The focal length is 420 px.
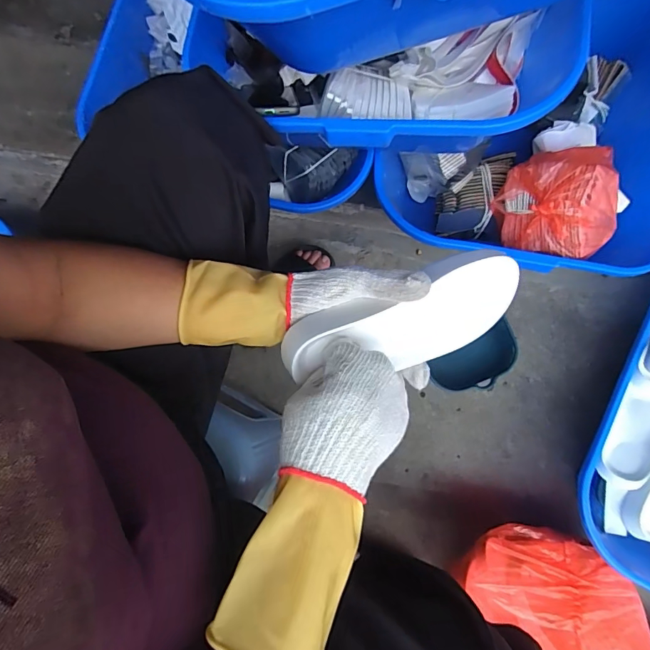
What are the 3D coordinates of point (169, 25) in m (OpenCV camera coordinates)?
(-0.289, -0.560, 0.784)

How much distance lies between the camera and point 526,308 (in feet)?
2.96

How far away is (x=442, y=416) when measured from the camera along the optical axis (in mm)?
859

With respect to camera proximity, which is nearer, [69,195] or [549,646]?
[69,195]

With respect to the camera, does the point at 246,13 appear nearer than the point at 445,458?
Yes

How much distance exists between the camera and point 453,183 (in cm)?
74.4

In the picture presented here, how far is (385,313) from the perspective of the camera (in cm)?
38.4

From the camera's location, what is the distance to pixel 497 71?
0.60 m

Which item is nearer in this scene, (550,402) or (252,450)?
(252,450)

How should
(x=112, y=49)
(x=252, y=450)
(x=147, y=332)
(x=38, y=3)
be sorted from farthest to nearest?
(x=38, y=3)
(x=112, y=49)
(x=252, y=450)
(x=147, y=332)

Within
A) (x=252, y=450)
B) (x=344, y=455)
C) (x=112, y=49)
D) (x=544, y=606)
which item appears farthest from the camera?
(x=112, y=49)

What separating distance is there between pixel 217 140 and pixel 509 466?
787 mm

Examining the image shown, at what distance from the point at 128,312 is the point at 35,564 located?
224mm

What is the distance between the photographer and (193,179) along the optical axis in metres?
0.41

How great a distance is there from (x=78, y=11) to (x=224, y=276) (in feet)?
3.53

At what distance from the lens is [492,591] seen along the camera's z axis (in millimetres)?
631

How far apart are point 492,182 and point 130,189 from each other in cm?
61.9

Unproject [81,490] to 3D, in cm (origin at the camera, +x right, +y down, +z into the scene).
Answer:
(-11.6, 7.9, 20.0)

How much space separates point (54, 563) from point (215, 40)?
0.68 metres

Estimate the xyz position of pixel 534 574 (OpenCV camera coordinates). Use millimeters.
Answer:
(328, 390, 656)

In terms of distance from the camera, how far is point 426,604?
1.315 ft

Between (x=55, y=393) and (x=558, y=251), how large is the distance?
72.8cm

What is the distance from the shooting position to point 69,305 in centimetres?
34.3
